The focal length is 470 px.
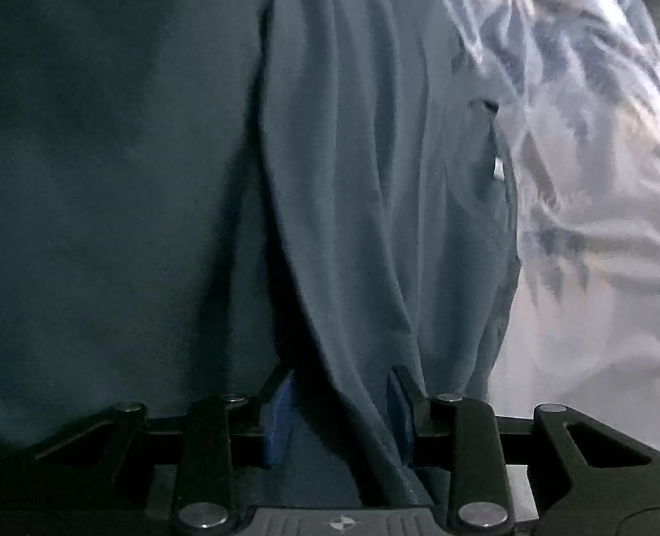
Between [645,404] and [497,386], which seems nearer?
[497,386]

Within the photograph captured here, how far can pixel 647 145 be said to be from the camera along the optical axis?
52.5 centimetres

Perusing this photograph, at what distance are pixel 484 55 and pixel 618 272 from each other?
0.30 metres

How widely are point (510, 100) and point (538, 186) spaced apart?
96 millimetres

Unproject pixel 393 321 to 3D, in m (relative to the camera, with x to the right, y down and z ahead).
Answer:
(0.026, 0.022, 0.197)

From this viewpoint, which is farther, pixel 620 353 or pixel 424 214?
pixel 620 353

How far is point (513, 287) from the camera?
37.4 cm

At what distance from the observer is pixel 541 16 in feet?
1.86

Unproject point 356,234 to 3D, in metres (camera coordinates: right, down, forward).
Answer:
(0.011, -0.014, 0.194)

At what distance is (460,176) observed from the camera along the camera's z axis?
1.062ft

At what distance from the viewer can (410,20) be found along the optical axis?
297 mm

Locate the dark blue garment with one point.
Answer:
[56, 120]

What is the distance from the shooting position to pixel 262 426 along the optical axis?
88mm

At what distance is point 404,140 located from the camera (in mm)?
245

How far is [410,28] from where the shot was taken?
292 millimetres

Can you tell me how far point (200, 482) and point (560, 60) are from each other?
647 millimetres

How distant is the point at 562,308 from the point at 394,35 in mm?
341

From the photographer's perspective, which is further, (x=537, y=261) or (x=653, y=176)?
(x=653, y=176)
